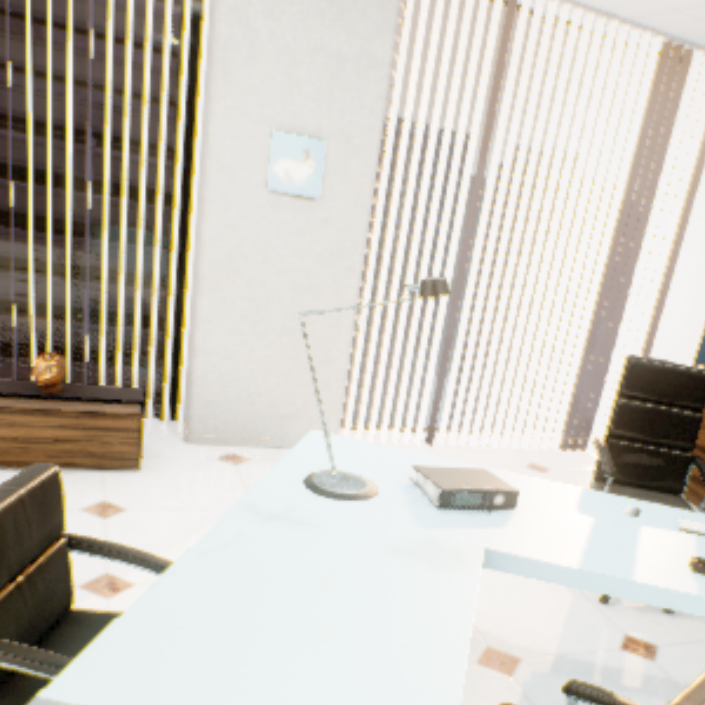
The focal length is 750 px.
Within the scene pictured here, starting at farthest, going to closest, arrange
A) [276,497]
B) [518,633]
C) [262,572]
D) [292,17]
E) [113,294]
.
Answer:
[113,294] > [292,17] > [518,633] > [276,497] > [262,572]

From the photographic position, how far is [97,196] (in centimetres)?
5839

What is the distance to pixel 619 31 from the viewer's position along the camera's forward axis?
17.8ft

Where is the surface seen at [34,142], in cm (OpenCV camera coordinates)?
(-2071, -1317, 5662)

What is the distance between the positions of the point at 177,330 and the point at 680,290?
4.08m

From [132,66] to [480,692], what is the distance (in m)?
59.8

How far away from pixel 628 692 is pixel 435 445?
297 centimetres

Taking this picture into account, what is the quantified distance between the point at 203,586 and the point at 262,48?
3472 mm

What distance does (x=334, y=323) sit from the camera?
5.05m

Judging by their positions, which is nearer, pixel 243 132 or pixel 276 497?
pixel 276 497

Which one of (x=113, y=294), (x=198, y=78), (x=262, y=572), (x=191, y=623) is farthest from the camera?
(x=113, y=294)

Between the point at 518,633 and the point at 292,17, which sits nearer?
the point at 518,633

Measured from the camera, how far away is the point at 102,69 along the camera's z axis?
186ft

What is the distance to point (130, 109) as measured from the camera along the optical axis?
57766 mm

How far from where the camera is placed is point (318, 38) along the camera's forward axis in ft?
15.2

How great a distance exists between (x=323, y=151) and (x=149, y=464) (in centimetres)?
210

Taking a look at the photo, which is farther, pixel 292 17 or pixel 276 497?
pixel 292 17

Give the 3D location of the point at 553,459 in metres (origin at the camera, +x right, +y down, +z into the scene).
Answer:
(1.60, 0.86, 5.76)

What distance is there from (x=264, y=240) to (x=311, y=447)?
6.87ft

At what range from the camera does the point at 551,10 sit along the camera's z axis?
532cm

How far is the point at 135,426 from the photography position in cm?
433

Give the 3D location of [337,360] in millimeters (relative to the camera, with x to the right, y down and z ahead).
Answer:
(-78, 93, 5112)

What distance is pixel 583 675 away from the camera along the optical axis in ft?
9.54
